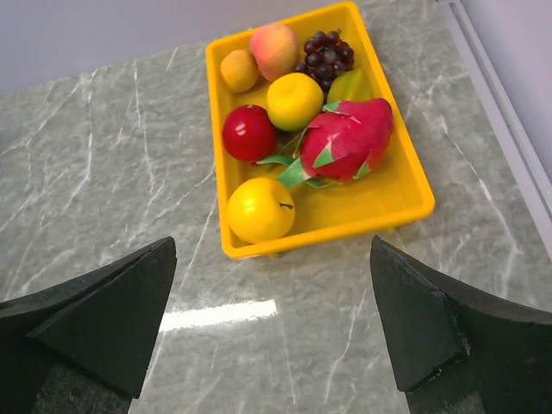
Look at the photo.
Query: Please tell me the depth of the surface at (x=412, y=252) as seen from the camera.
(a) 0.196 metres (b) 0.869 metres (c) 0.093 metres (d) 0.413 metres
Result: (d)
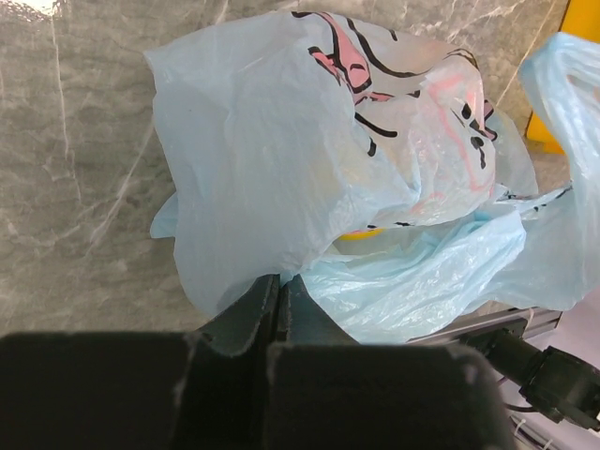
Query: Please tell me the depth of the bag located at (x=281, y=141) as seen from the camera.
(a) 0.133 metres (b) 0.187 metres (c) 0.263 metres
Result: (a)
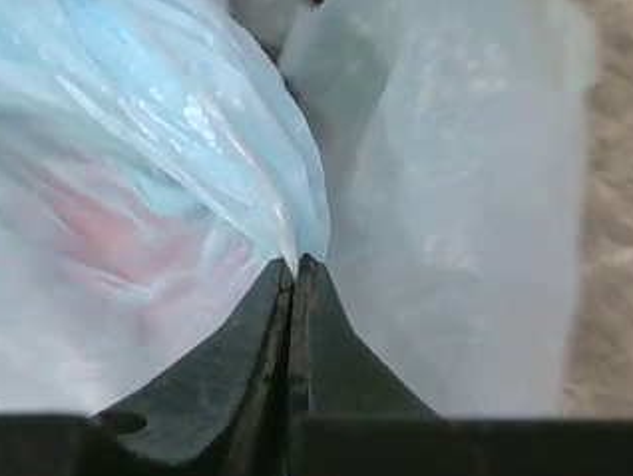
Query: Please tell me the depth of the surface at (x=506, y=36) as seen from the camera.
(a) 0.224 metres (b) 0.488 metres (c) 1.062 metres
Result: (a)
